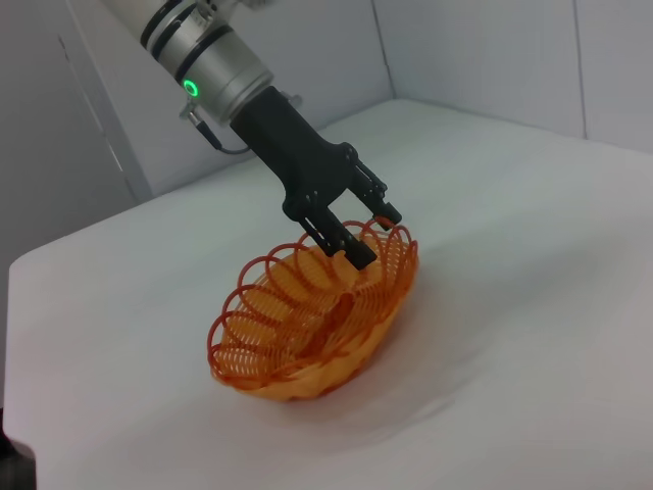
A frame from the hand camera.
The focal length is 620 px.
Prompt: What's the range from the camera to the spot at (625, 412)?
1. 158mm 2. 319mm
Response: 2

Prompt: Which has the larger depth value, the spot at (626, 384) or the spot at (204, 418)?
1. the spot at (626, 384) 2. the spot at (204, 418)
Response: 2

Prompt: What's the camera's distance to the spot at (392, 143)?
1. 472mm 2. 289mm 3. 771mm
Response: 3

Prompt: Tell me how far into the scene the spot at (201, 335) sits, measured from the camera.
1. 324mm 2. 1201mm 3. 777mm 4. 502mm
Response: 4

Prompt: Need depth of the spot at (288, 456) from the camera.
1. 359mm 2. 571mm 3. 226mm
Response: 1

